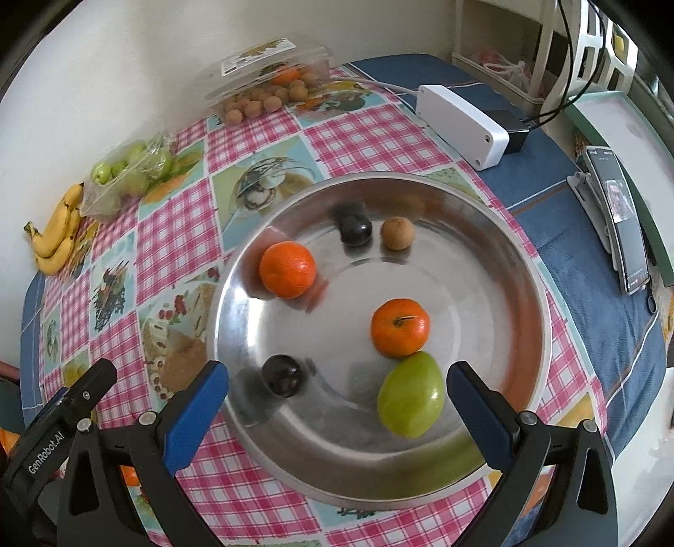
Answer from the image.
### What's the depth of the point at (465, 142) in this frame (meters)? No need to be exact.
Relative to the camera, the point at (465, 142) sits at a depth of 0.20 m.

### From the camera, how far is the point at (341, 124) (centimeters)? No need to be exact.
The point at (341, 124) has a depth from the camera of 25 cm.

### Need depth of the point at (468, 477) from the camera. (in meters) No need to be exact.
The point at (468, 477) appears at a camera distance of 0.10 m.

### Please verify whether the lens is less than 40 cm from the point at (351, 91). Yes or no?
yes

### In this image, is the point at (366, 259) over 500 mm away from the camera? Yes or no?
no

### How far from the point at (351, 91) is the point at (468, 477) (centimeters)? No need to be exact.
The estimated distance from the point at (351, 91) to the point at (468, 477) is 43 cm.

